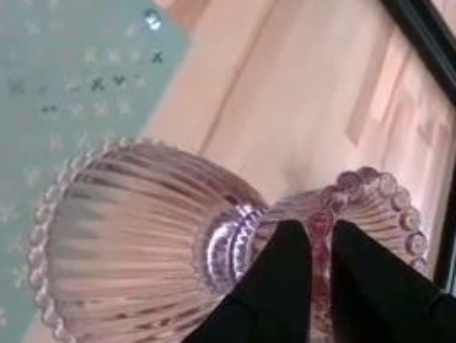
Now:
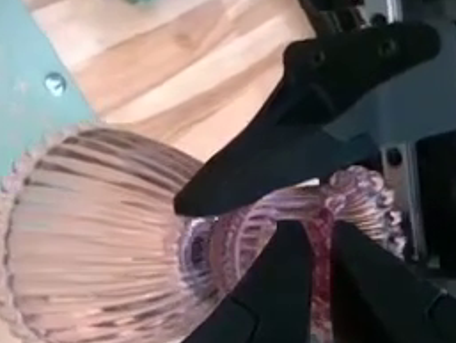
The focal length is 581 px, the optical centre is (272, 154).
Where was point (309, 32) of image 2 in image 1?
out of view
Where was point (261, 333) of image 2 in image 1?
on the gripper
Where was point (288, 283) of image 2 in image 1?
on the gripper
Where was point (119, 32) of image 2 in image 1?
out of view
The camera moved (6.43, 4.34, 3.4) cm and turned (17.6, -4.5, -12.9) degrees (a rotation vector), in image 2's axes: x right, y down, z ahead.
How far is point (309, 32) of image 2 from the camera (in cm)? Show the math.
Match in image 1: out of view, so can't triangulate
Estimated depth: about 63.3 cm
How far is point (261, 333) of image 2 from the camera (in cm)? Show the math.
Match in image 1: it moves with the camera, so can't triangulate
Estimated depth: about 6.6 cm
